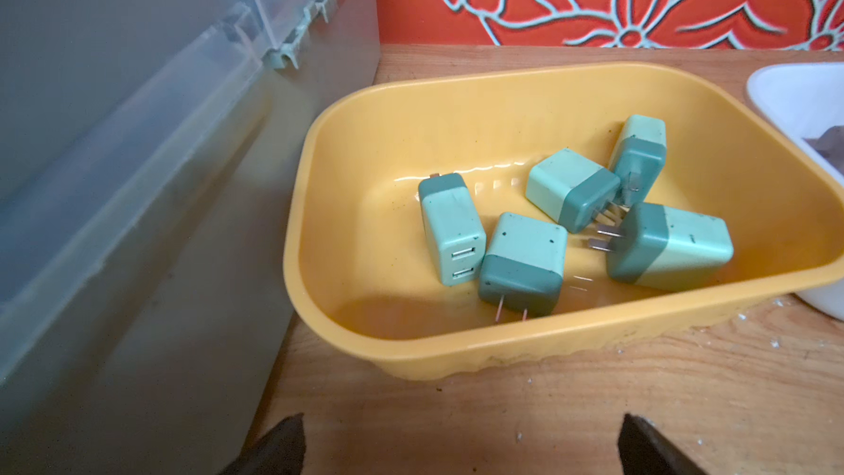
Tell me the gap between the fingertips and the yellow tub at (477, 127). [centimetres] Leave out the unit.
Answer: 18.4
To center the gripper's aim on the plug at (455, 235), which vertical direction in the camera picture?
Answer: up
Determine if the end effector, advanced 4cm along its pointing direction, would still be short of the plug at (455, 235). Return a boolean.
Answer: true
